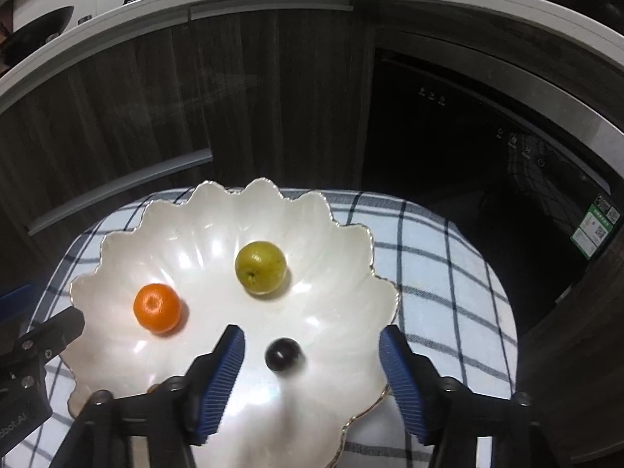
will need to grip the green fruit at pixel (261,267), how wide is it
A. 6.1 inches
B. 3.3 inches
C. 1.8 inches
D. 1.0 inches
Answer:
C
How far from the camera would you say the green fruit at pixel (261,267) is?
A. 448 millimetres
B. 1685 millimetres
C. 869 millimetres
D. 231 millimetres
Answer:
D
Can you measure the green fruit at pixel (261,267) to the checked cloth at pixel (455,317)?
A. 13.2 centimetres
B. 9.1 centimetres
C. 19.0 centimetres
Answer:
C
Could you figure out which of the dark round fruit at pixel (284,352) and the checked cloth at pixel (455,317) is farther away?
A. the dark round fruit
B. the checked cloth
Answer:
B
